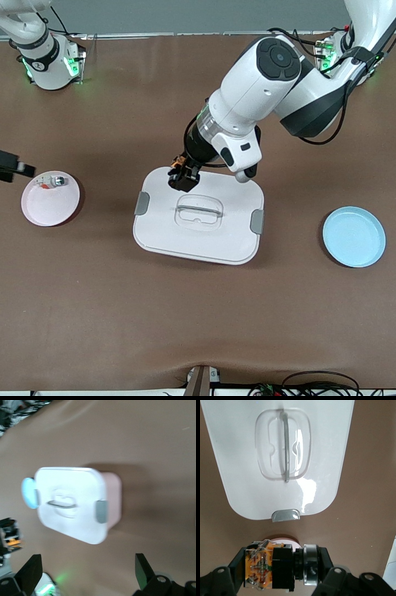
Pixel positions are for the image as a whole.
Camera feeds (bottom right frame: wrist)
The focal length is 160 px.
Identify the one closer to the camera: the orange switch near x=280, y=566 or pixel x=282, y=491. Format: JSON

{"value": "orange switch near x=280, y=566"}

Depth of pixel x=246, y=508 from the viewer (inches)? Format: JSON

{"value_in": 13.1}

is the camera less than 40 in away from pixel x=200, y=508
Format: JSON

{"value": true}

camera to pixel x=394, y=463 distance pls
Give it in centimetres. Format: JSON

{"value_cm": 52.2}

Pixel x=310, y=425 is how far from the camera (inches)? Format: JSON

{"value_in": 10.4}

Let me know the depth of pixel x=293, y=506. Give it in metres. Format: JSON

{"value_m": 0.350}

